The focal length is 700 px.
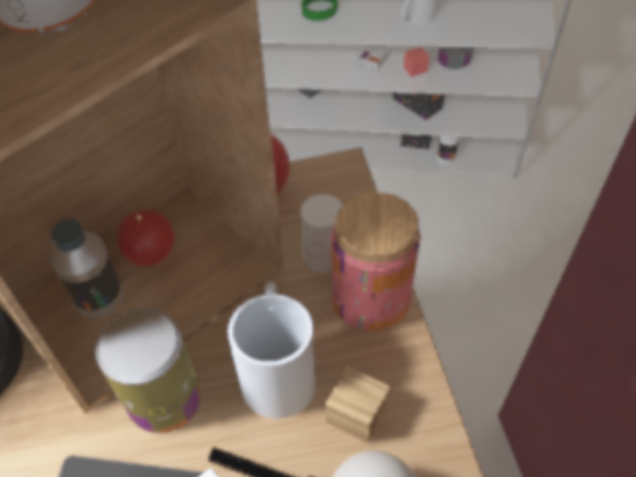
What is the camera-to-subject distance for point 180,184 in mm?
804

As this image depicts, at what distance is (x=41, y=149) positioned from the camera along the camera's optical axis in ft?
2.09

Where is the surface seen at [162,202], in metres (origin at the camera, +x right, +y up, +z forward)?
(-0.181, 0.042, 0.799)

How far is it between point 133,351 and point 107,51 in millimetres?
235

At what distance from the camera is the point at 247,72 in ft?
1.83

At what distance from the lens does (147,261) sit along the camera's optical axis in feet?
2.35

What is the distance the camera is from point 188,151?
0.75m

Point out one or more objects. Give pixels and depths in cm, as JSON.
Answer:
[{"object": "mug", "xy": [268, 341], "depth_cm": 65.4}, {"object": "jar", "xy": [374, 259], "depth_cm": 60.7}, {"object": "bolt", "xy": [268, 475], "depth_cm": 58.4}]

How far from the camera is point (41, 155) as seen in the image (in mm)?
642

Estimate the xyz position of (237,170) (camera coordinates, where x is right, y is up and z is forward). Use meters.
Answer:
(-0.079, 0.065, 0.678)

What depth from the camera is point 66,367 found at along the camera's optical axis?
666mm

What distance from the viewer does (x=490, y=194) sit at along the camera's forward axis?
2051mm
